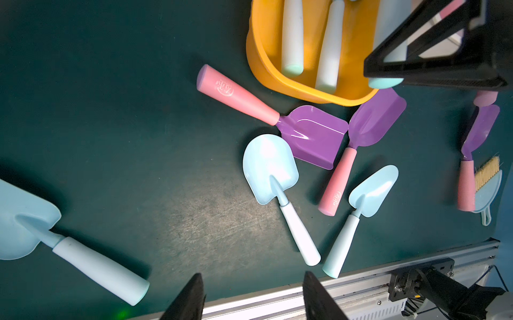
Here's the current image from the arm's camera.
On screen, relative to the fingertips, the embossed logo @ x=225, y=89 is higher.
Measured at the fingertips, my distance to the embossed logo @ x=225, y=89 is 162 millimeters.
